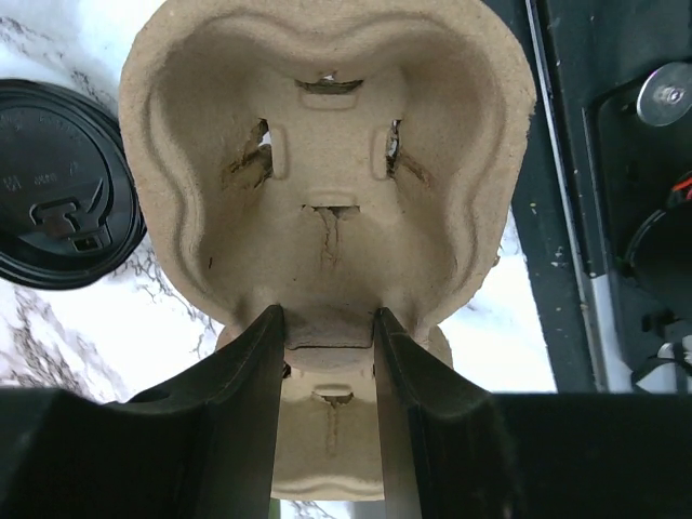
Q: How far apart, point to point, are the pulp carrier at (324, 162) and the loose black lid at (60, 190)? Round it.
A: 5 inches.
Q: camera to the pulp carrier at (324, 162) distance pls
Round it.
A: 6 inches.
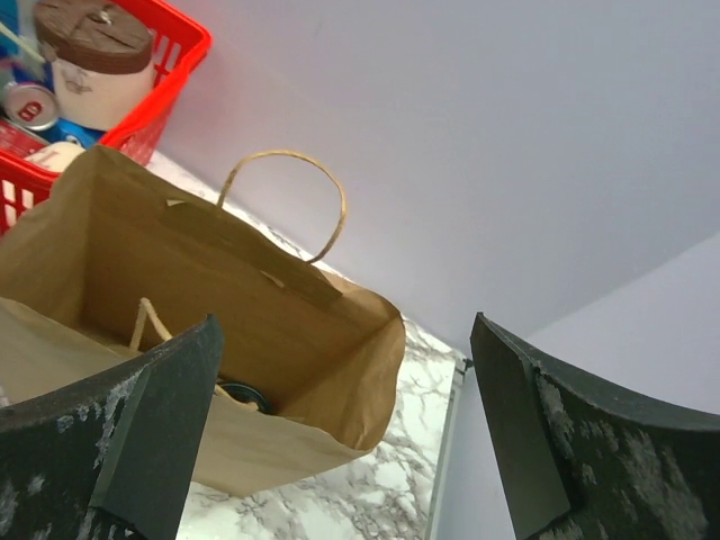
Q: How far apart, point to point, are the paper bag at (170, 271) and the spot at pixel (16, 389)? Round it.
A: 6 inches.
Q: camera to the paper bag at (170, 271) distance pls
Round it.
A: 16 inches.
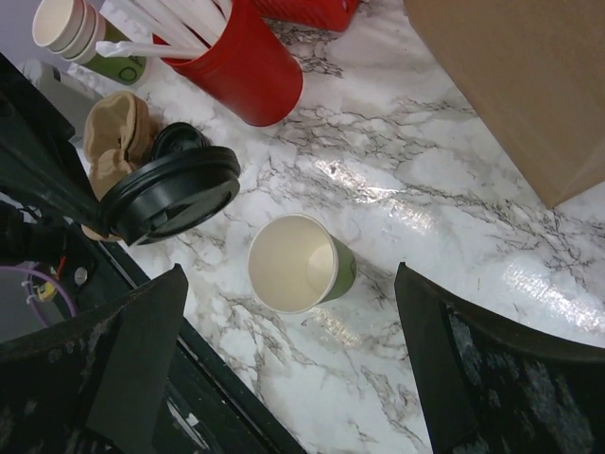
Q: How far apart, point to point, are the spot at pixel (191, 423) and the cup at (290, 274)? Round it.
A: 10 inches.
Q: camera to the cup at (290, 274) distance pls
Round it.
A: 16 inches.
